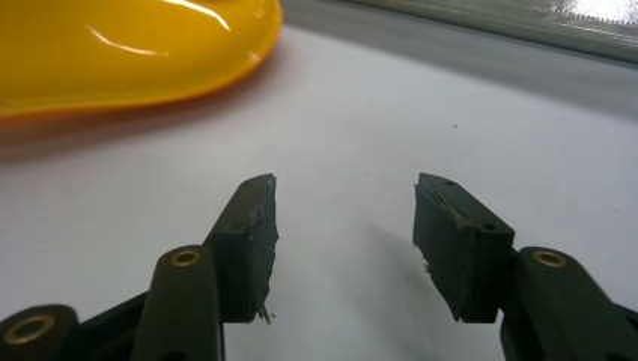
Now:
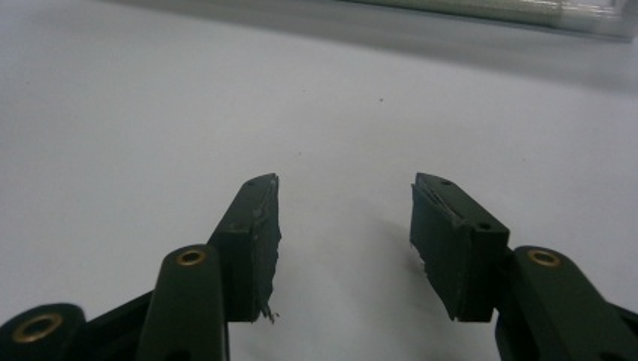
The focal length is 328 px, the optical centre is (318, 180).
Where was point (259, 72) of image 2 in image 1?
[324, 82]
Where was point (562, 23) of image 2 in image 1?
out of view
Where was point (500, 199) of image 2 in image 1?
[587, 251]
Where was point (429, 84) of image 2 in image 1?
[507, 115]
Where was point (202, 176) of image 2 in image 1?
hidden
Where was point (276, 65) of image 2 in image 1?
[342, 76]
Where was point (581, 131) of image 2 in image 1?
out of view
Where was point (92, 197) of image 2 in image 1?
[151, 195]
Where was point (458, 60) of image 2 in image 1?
[538, 92]
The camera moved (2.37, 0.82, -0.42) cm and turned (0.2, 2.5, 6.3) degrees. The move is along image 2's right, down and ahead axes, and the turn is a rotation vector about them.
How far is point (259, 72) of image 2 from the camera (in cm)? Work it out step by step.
Same point in image 1: (324, 82)
Lens distortion: small
Corrected for the turn = (324, 82) rotated by (-0.2, -2.5, -6.3) degrees = (299, 84)
Disparity in x = 299 - 259 = 40 px
Pixels from centre = 299 - 318 = -19 px
Depth = (focal length * move right - pixels from centre * move ahead) / disparity = (328 * 2.37 - (-19) * (-0.42)) / 40 = (777.36 - 7.98) / 40 = 769.38 / 40 = 19.2 cm
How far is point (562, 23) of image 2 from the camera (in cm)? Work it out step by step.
Same point in image 1: out of view, so can't triangulate
Depth by eye ≈ 16.6 cm
